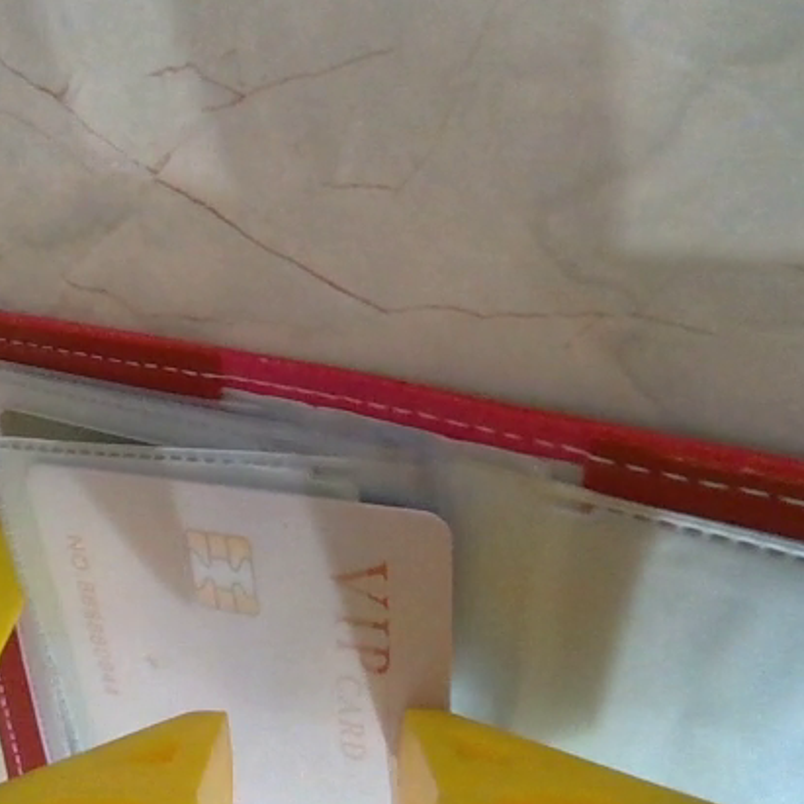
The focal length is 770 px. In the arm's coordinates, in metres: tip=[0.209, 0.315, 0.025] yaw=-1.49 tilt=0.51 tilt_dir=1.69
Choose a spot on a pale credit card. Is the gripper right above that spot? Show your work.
Pale credit card: at (292, 613)
Going straight down, the gripper lands at: (341, 710)
Gap right in the image ≈ -0.006 m
Gap up in the image ≈ 0.014 m
Image right, in the arm's axes = (cos(yaw), sin(yaw)) = (cos(-1.49), sin(-1.49)) = (0.081, -0.997)
Image up, in the arm's axes = (-sin(yaw), cos(yaw)) = (0.997, 0.081)
Move = gap right × image right + gap up × image up = -0.006 × (0.081, -0.997) + 0.014 × (0.997, 0.081) = (0.013, 0.007) m
New position = tip + move = (0.209, 0.315) + (0.013, 0.007) = (0.222, 0.322) m
Length of the move = √(0.013² + 0.007²) = 0.015 m
Lined up (within 0.02 m)? 0.015 < 0.02, so yes
